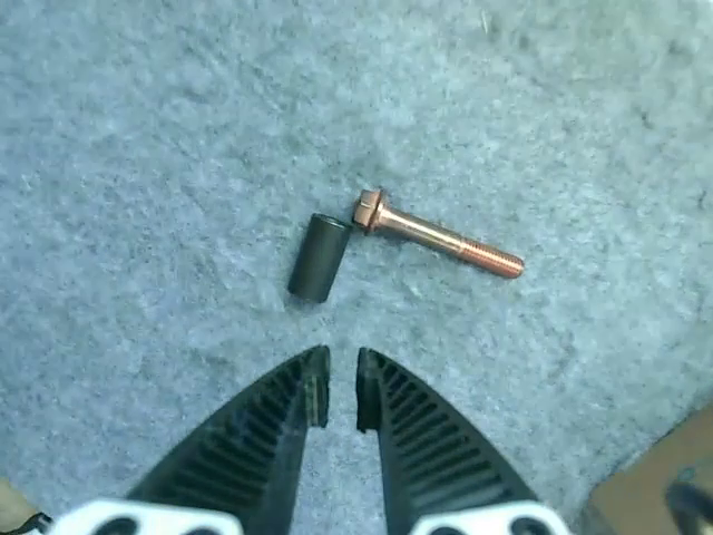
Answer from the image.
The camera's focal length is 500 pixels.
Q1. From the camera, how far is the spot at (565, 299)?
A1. 22.2 cm

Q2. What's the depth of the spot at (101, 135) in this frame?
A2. 21.6 cm

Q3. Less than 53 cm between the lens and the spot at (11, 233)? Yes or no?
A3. Yes

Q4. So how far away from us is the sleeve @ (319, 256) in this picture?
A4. 20.6 cm

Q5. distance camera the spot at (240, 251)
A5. 22.1 cm

